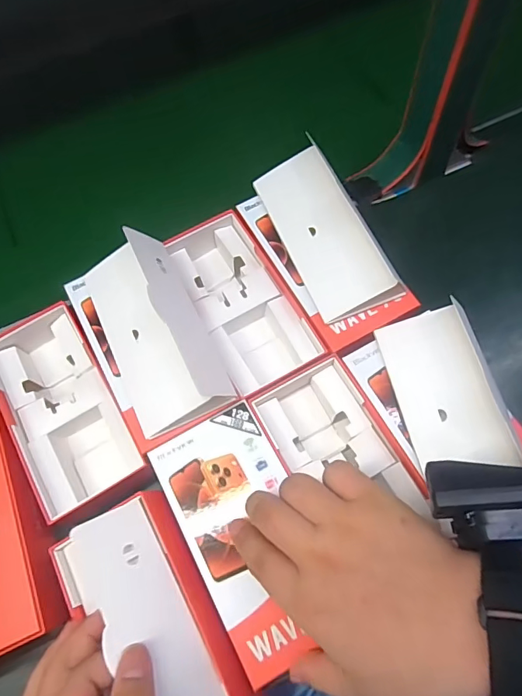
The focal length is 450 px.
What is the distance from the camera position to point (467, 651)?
217mm

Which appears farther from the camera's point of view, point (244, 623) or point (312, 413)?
point (312, 413)

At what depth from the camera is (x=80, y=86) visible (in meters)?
1.463

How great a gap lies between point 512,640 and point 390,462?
0.524ft

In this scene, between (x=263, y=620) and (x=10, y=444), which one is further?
(x=10, y=444)

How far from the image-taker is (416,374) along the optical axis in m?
0.362

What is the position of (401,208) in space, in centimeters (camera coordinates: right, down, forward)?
(16.0, -16.0, 51.7)

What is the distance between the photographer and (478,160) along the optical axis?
0.529 m

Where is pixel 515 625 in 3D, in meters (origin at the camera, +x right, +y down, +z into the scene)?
(0.120, 0.131, 0.213)

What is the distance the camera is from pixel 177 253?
1.465 ft

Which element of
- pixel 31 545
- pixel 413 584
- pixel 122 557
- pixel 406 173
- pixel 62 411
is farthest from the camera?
pixel 406 173

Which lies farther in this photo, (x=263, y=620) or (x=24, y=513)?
(x=24, y=513)

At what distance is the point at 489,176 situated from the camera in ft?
1.717

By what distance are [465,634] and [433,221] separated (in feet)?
1.369

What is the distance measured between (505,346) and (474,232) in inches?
5.52

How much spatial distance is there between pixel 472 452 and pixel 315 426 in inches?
5.28

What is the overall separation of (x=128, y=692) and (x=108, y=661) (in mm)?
23

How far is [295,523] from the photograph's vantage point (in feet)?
0.910

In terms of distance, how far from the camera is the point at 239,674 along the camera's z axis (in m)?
0.302

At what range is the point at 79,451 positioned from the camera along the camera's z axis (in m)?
0.421

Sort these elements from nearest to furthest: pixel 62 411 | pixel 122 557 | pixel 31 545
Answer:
1. pixel 122 557
2. pixel 31 545
3. pixel 62 411

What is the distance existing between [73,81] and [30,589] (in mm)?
1603

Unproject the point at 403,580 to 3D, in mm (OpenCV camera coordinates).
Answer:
(75, 123, 240)
